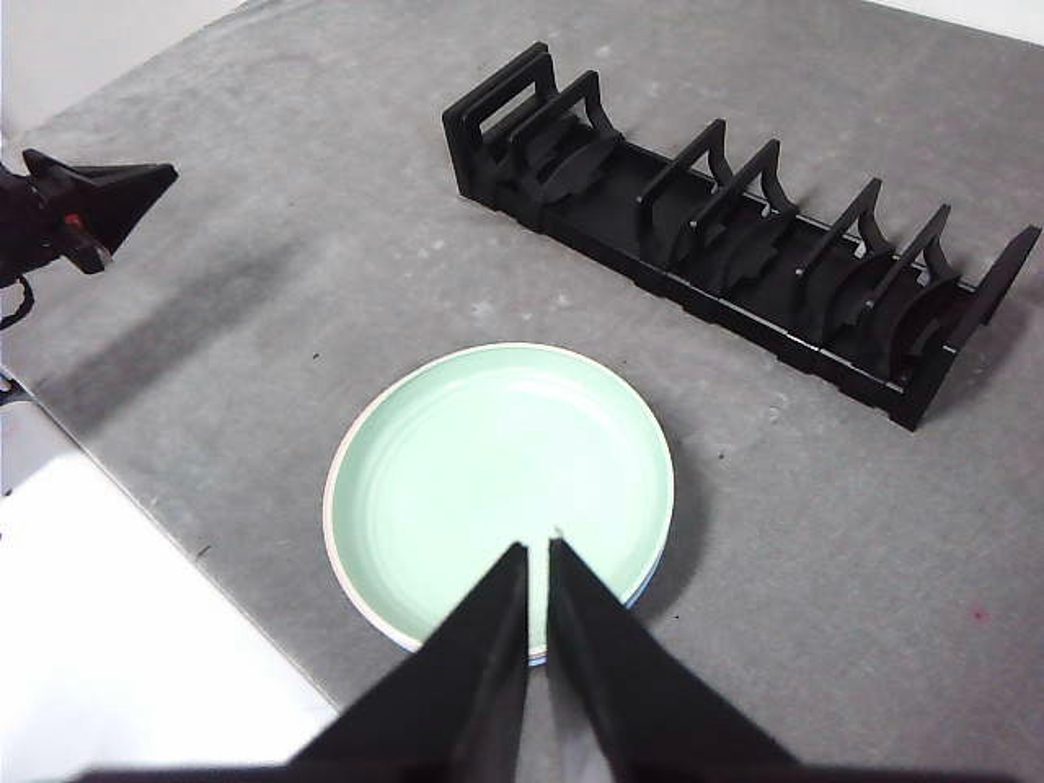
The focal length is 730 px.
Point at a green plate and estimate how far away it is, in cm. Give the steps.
Position in the image: (506, 444)
Endpoints: (327, 483), (669, 516)
Span in the image = √((669 − 327)² + (516 − 483)²) = 344 px
Actual span ≈ 20.1 cm
Distance from the camera = focal length × actual span / span in the image = 730 × 20.1 / 344 = 42.7 cm
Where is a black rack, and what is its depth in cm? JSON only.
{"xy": [875, 318], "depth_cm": 44.2}
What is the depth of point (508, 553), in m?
0.116
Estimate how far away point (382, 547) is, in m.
0.435
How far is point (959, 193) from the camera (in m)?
0.570
